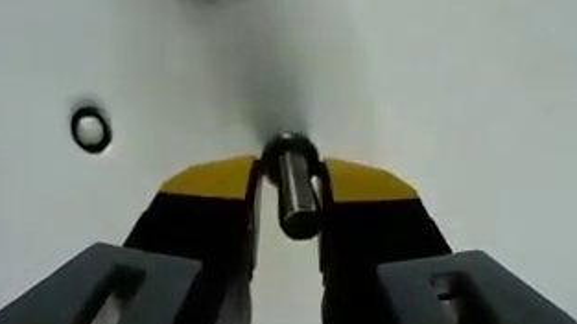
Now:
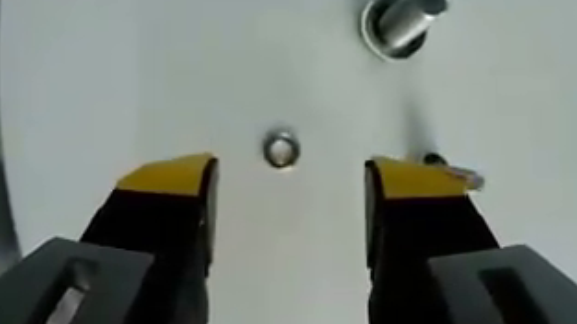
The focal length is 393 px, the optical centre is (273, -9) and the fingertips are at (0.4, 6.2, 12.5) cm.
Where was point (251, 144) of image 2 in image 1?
[59, 121]
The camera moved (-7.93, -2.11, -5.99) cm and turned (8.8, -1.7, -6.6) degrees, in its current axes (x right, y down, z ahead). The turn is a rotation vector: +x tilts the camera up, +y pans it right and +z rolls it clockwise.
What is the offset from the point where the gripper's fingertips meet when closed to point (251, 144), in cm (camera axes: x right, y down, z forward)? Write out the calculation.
Same point in image 1: (59, 121)
Lens distortion: too large to triangulate
Depth ≈ 18.9 cm
Right of the camera ≈ -1.1 cm
Down from the camera ≈ 7.8 cm
Offset = (right, down, depth) − fingertips = (-1.1, 7.8, 18.9) − (0.4, 6.2, 12.5) = (-1.5, 1.6, 6.4) cm
Is that point where the fingertips would close? no
